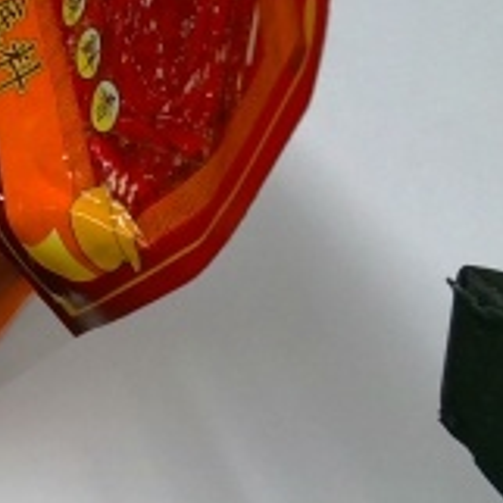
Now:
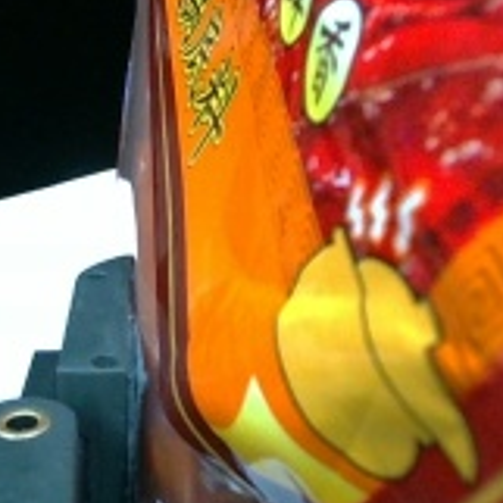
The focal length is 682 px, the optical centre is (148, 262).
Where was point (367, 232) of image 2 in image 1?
moved
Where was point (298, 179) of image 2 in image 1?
moved
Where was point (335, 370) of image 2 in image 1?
moved
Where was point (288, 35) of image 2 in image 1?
moved
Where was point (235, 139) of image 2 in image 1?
moved
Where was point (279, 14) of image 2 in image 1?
moved
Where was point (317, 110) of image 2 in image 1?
moved
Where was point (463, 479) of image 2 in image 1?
on the gripper
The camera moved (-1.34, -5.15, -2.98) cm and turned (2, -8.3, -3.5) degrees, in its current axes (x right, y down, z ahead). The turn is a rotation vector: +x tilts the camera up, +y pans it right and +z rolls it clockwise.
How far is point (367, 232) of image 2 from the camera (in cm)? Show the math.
Same point in image 1: it moved, so can't triangulate
Depth by eye ≈ 5.5 cm
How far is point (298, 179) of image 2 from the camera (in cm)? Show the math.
Same point in image 1: it moved, so can't triangulate
Depth by eye ≈ 6.4 cm
